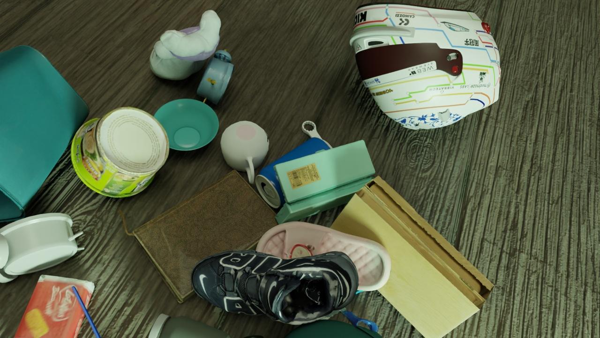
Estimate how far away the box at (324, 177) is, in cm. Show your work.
Edges: (283, 194), (373, 165)
True size parallel to the image plane ≈ 16.6 cm
Size in the image = √((373 − 283)² + (194 − 165)²) = 95 px
Focal length ≈ 430 px
Depth = focal length × true size / size in the image = 430 × 16.6 / 95 = 75.1 cm
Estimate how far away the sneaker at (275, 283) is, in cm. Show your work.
Edges: (191, 283), (358, 285)
True size parallel to the image plane ≈ 23.1 cm
Size in the image = √((358 − 191)² + (285 − 283)²) = 167 px
Depth = focal length × true size / size in the image = 430 × 23.1 / 167 = 59.5 cm
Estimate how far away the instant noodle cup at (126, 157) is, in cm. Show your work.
Edges: (70, 151), (169, 151)
True size parallel to the image plane ≈ 16.4 cm
Size in the image = 169 − 70 = 99 px
Depth = focal length × true size / size in the image = 430 × 16.4 / 99 = 71.2 cm
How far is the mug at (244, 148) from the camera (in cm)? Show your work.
Edges: (254, 122), (233, 169)
True size parallel to the image plane ≈ 9.5 cm
Size in the image = √((254 − 233)² + (169 − 122)²) = 51 px
Depth = focal length × true size / size in the image = 430 × 9.5 / 51 = 80.1 cm
